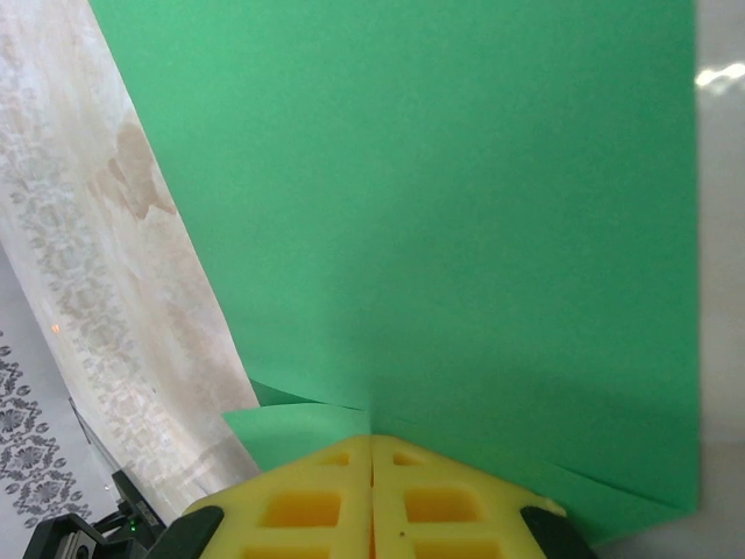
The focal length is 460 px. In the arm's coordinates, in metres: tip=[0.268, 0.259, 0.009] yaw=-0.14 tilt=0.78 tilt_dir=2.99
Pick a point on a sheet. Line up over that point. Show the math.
Sheet: at (442, 198)
Where the gripper would land: (379, 455)
Error right in the picture: about 0.013 m
Error up in the picture: about 0.056 m
Picture right, in the arm's axes = (cos(yaw), sin(yaw)) = (cos(-0.14), sin(-0.14)) = (0.990, -0.140)
Picture up, in the arm's axes = (-sin(yaw), cos(yaw)) = (0.140, 0.990)
Move = error right * picture right + error up * picture up = 0.013 * (0.990, -0.140) + 0.056 * (0.140, 0.990) = (0.021, 0.054) m
Goal = tip + move = (0.268, 0.259) + (0.021, 0.054) = (0.289, 0.313) m
Distance to move = sqrt(0.021^2 + 0.054^2) = 0.058 m
Already lined up (within 0.02 m)? 0.058 >= 0.02, so no
